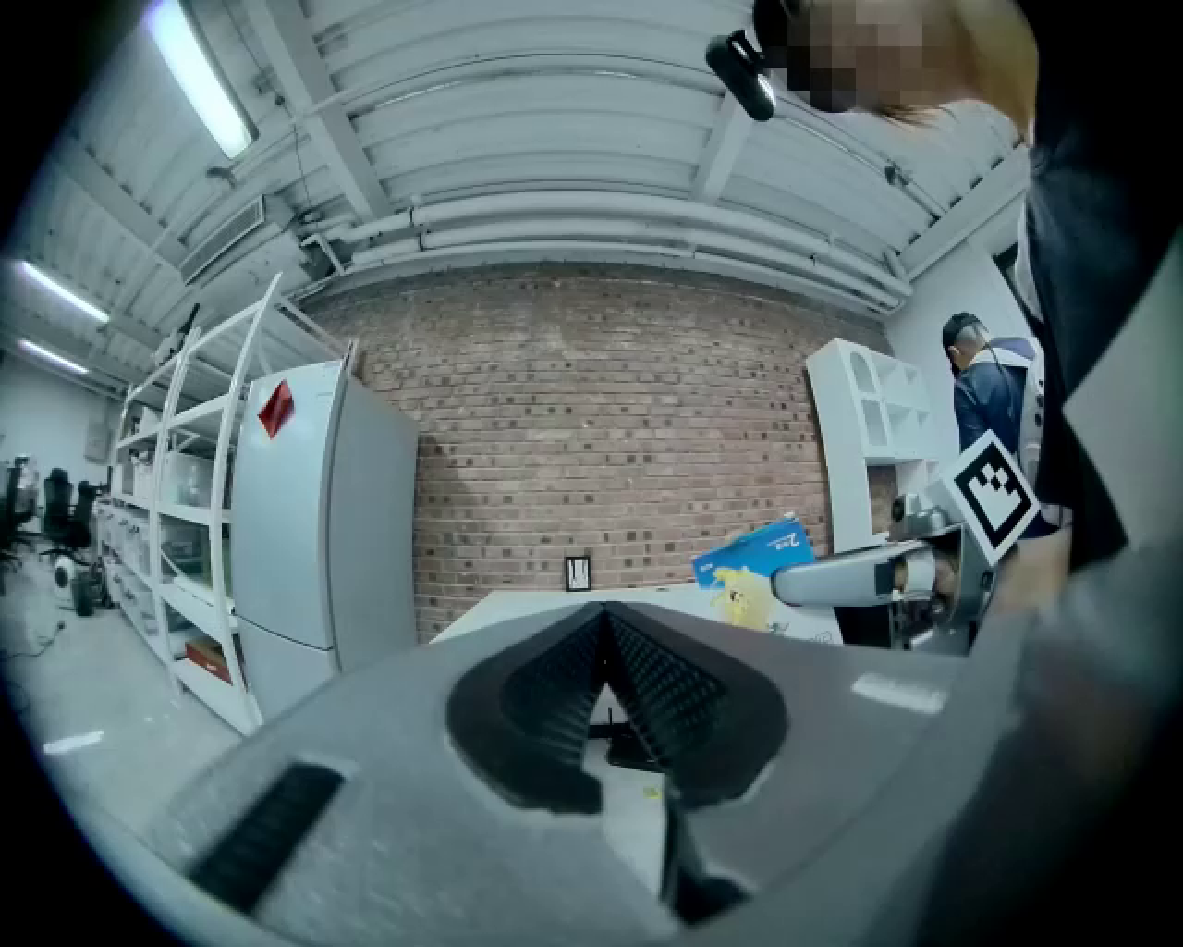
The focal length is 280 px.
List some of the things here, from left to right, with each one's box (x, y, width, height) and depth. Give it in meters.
- blue box: [693, 516, 122, 74], 0.187 m
- yellow plush toy: [712, 566, 61, 65], 0.184 m

